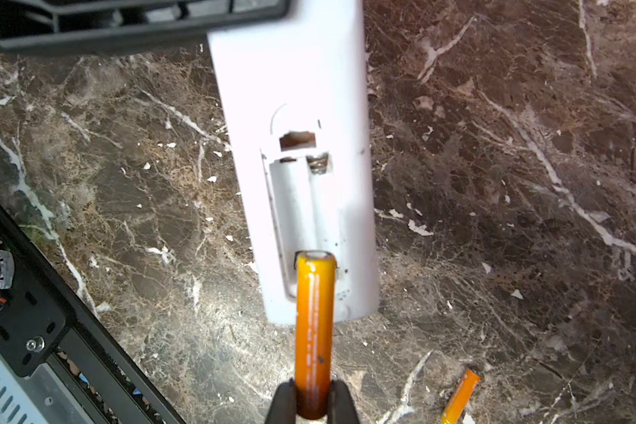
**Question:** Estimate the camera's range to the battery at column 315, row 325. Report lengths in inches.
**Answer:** 3.3 inches

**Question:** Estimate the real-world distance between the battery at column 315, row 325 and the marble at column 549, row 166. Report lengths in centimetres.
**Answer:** 26.5 centimetres

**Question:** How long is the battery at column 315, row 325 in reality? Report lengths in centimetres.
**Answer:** 4.3 centimetres

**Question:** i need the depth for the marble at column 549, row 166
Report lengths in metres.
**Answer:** 0.257 metres

